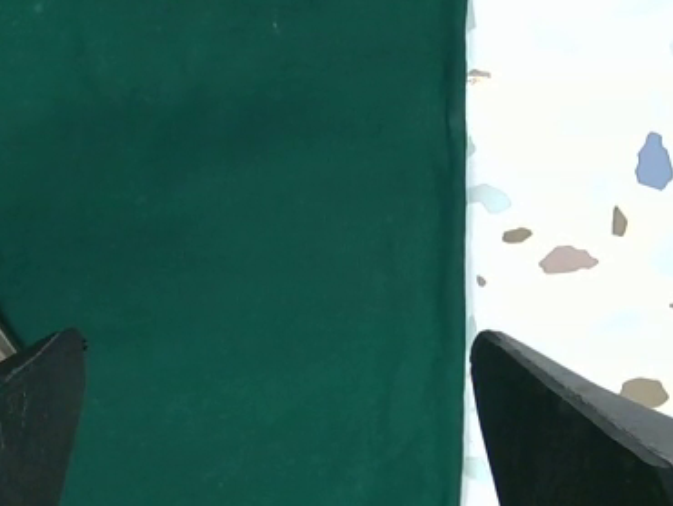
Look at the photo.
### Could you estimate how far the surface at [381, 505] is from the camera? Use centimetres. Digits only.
31.3

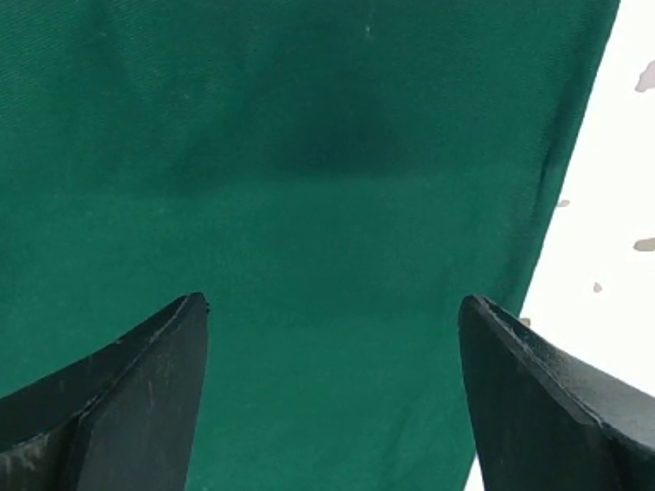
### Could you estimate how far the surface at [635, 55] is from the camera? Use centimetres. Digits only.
17.0

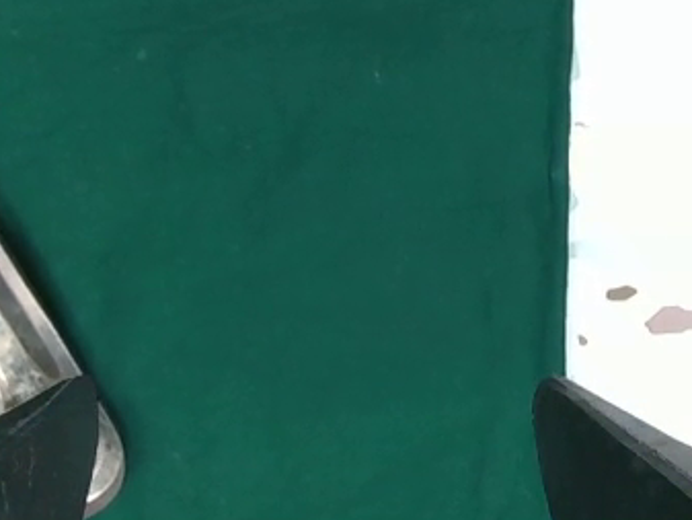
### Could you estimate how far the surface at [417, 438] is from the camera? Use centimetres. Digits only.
30.3

